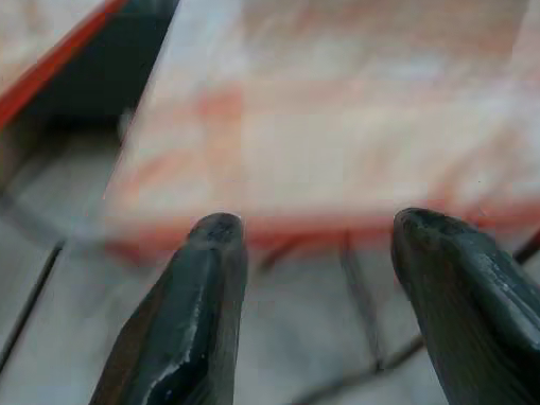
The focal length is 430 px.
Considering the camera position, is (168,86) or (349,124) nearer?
(349,124)

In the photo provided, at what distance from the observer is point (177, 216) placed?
0.628ft

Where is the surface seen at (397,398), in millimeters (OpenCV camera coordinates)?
(254, 391, 864)

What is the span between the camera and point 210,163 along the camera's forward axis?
22.0 centimetres

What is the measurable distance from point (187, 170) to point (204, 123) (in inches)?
1.91

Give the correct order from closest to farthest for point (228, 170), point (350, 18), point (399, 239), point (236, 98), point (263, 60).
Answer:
point (399, 239) → point (228, 170) → point (236, 98) → point (263, 60) → point (350, 18)

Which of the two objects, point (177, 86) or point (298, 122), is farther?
point (177, 86)

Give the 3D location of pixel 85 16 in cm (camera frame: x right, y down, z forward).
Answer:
(-20.9, -21.1, 48.1)

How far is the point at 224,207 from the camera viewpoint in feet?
0.63

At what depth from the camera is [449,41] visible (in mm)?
360

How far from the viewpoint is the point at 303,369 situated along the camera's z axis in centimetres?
92.3

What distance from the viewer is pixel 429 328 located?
0.274ft

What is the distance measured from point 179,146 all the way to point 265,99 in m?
0.07

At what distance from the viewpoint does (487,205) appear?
199mm

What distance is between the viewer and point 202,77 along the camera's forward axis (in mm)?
309

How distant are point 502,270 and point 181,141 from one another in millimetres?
198

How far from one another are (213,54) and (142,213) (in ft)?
0.67

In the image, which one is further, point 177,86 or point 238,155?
point 177,86

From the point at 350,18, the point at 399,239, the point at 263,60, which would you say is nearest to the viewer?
the point at 399,239

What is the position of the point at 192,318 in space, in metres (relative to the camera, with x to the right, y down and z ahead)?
(-0.011, 0.017, 0.062)

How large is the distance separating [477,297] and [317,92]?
9.25 inches

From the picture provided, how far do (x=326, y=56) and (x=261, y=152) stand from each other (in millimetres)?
152

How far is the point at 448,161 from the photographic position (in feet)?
0.70
